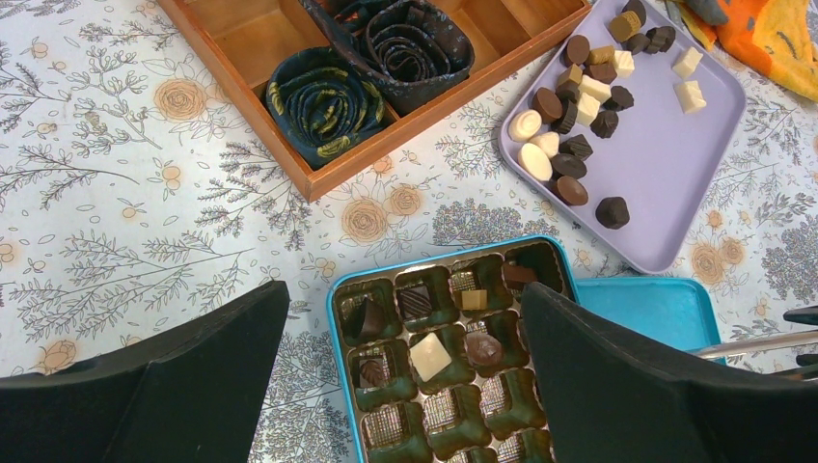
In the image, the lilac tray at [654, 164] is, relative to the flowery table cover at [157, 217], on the right.
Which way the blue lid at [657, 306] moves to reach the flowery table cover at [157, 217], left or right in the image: left.
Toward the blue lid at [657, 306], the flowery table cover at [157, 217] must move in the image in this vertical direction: down.
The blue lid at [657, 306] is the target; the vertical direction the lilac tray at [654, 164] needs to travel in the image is down.
